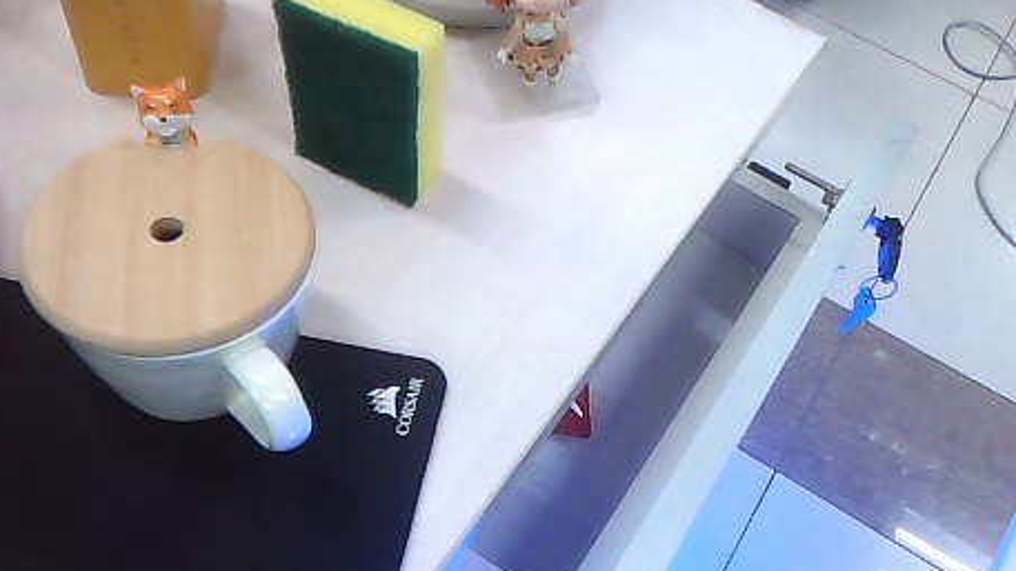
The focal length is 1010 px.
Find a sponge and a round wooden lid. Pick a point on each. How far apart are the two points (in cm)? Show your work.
Sponge: pixel (363, 58), depth ≈ 45.7 cm
Round wooden lid: pixel (161, 252), depth ≈ 38.3 cm
Offset in the image plane ≈ 10.6 cm
Depth offset = 45.7 − 38.3 = 7.4 cm
Total distance = √(offset in the image plane² + depth offset²) = √(10.6² + 7.4²) = 12.9 cm
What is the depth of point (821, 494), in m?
1.27
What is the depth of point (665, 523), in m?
0.47
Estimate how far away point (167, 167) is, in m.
0.41
